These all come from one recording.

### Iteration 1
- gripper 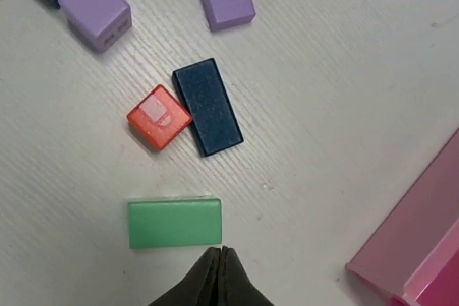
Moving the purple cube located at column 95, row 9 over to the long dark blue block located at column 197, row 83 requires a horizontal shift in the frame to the right.
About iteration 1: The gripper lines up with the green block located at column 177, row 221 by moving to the left.

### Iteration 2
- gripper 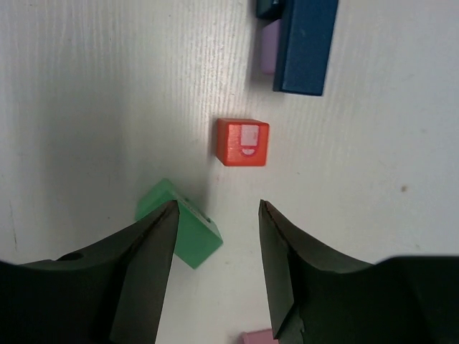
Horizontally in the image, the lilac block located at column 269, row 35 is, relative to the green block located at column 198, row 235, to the right.
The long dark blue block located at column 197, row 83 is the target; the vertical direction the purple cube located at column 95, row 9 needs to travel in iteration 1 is down.
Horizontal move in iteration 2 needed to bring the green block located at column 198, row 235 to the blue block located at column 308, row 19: right.
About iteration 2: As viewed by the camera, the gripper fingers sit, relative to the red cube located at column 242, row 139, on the left.
